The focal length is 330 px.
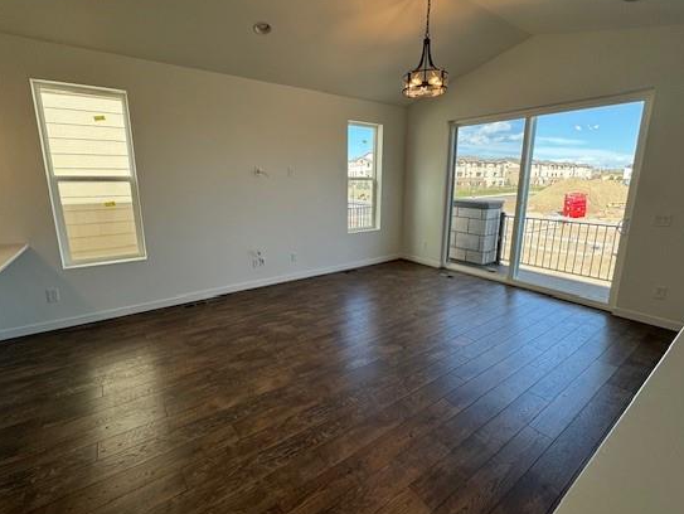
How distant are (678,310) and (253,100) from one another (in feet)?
16.5

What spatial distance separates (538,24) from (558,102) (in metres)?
0.87

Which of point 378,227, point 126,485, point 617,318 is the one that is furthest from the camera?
point 378,227

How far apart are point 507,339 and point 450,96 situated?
3570 mm

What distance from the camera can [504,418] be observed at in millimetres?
2091

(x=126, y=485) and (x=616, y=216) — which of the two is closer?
(x=126, y=485)

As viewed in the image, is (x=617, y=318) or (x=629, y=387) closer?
(x=629, y=387)

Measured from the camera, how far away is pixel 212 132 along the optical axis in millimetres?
3728

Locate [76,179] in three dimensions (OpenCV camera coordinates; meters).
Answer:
(-2.59, -0.76, 3.15)

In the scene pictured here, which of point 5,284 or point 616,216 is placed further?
point 616,216

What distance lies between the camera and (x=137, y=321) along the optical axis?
342cm

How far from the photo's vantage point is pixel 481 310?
3.71 meters

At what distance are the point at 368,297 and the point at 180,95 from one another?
3.12 meters

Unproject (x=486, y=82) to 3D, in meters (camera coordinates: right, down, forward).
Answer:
(1.93, -2.34, 4.35)

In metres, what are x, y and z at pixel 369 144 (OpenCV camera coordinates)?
(0.45, -1.85, 5.33)

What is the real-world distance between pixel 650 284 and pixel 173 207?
5.10 meters

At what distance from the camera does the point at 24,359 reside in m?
2.69

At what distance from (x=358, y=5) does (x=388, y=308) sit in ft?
9.94

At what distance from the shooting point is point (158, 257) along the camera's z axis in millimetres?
3658

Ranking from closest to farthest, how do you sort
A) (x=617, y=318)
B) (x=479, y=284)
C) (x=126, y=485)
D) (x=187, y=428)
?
1. (x=126, y=485)
2. (x=187, y=428)
3. (x=617, y=318)
4. (x=479, y=284)

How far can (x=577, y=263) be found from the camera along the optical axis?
193 inches

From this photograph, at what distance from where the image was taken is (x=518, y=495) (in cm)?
162

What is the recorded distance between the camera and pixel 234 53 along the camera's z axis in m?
3.36
